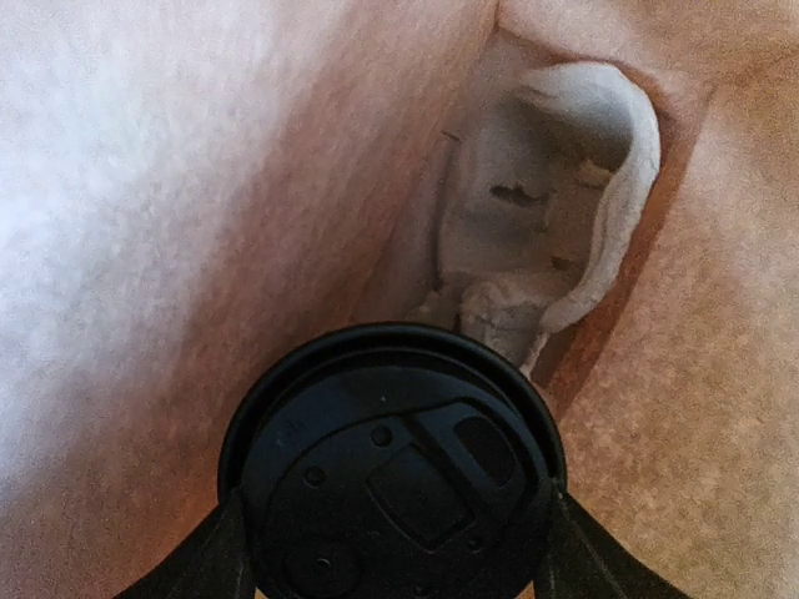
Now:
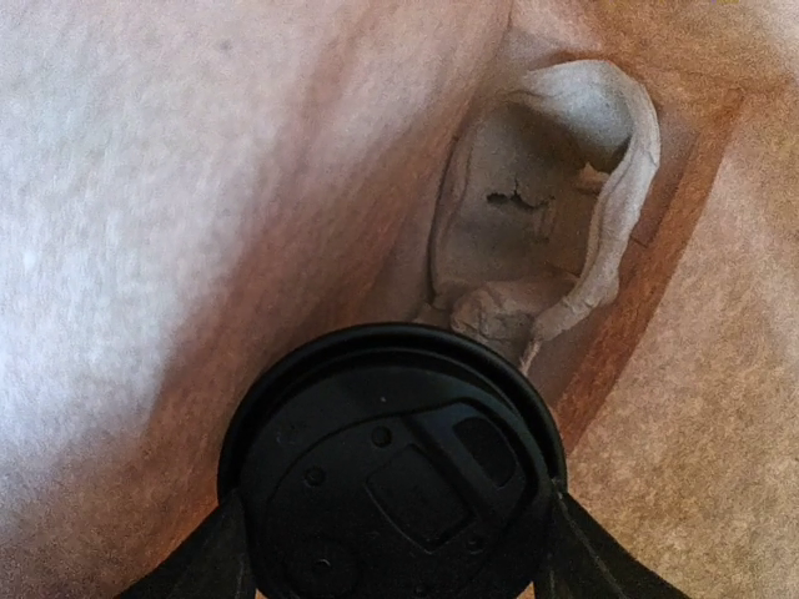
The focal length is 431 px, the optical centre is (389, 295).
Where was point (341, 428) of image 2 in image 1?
moved
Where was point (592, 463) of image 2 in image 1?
[577, 432]
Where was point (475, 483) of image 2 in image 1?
moved
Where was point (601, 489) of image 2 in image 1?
[585, 456]
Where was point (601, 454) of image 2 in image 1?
[585, 424]
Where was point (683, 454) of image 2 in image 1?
[657, 420]
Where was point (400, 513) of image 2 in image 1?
moved
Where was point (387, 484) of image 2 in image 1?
moved
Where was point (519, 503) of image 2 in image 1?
on the gripper
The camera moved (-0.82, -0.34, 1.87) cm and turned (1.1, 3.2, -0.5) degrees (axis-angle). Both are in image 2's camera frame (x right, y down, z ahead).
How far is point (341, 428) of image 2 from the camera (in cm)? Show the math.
In image 1: it moved, so can't triangulate
Estimated depth ≈ 8.7 cm
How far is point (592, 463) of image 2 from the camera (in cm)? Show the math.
In image 1: (577, 432)
Lens distortion: too large to triangulate
Estimated depth ≈ 13.9 cm
